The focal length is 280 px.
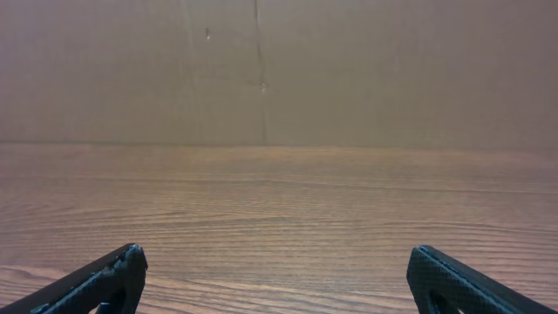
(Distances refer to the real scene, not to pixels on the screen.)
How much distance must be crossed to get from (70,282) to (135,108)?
660 millimetres

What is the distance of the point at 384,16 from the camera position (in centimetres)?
50.5

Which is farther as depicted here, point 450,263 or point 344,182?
point 344,182

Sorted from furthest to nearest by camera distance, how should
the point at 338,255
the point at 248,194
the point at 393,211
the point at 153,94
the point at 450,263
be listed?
the point at 153,94, the point at 248,194, the point at 393,211, the point at 338,255, the point at 450,263

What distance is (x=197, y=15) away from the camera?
543mm

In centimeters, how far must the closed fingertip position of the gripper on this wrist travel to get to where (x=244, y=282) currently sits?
24.1

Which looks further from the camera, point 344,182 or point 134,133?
point 134,133

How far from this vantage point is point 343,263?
326 mm

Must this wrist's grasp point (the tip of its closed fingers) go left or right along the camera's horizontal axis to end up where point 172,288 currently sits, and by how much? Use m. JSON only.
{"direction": "left", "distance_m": 0.114}

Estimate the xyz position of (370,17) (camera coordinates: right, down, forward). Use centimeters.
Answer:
(16.9, -25.1, 50.8)

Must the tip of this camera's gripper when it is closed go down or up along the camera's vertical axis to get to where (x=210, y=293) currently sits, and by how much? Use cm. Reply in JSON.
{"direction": "down", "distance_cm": 11.1}

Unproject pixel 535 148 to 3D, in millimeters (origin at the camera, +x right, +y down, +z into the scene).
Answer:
(528, -14, 570)

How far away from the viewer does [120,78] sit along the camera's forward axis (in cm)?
61.9

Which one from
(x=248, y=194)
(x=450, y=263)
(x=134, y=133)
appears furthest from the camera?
(x=134, y=133)

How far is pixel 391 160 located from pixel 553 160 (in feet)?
0.951

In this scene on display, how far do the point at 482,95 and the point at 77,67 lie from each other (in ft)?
2.776

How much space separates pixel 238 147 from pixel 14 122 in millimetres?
585

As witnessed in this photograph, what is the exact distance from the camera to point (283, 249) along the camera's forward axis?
0.352m

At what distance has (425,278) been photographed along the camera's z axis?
0.085 metres

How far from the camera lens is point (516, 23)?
19.01 inches

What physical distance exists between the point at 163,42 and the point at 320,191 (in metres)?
0.433

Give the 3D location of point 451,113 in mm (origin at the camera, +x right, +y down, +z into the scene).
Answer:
(350, -84, 562)

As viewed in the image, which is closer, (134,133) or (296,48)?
(296,48)

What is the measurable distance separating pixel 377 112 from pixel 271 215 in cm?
32.5

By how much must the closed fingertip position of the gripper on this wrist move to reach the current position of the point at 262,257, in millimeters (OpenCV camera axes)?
(-16, 88, 247)

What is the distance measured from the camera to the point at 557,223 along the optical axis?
370 mm

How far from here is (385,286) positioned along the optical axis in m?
0.296
